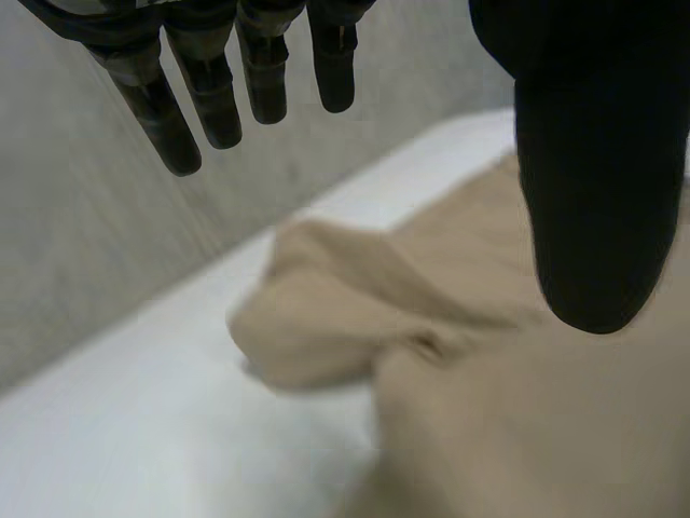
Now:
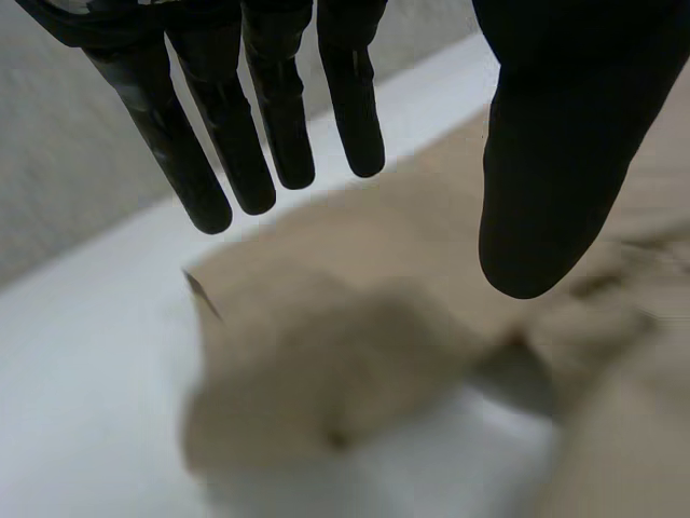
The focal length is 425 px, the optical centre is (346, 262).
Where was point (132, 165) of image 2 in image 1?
[138, 266]
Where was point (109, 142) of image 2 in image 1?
[120, 250]
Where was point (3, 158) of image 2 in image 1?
[38, 270]
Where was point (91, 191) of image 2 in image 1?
[105, 290]
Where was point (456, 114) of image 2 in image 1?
[392, 220]
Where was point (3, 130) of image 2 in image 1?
[40, 249]
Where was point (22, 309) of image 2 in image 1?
[49, 393]
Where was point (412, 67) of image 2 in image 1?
[374, 163]
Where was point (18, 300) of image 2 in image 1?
[46, 385]
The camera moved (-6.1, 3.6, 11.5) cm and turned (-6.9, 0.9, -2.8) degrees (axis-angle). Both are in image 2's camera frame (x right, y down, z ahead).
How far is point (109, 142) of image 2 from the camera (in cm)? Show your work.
Match in image 1: (120, 250)
Lens distortion: small
With the camera's turn undone = (120, 250) rotated by (6.9, -0.9, 2.8) degrees = (111, 187)
Shift in y = 187 - 142 = 45 px
Pixels from centre = 187 - 262 = -75 px
Depth = (focal length · move down - pixels from centre · move ahead) / shift = (425 · 3.6 - (-75) · 11.5) / 45 = (1530 - (-862.5)) / 45 = 2392.5 / 45 = 53.2 cm
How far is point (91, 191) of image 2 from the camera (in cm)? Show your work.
Match in image 1: (105, 290)
Lens distortion: small
With the camera's turn undone = (105, 290) rotated by (6.9, -0.9, 2.8) degrees = (96, 227)
Shift in y = 227 - 191 = 36 px
Pixels from centre = 227 - 262 = -35 px
Depth = (focal length · move down - pixels from centre · move ahead) / shift = (425 · 3.6 - (-35) · 11.5) / 36 = (1530 - (-402.5)) / 36 = 1932.5 / 36 = 53.7 cm
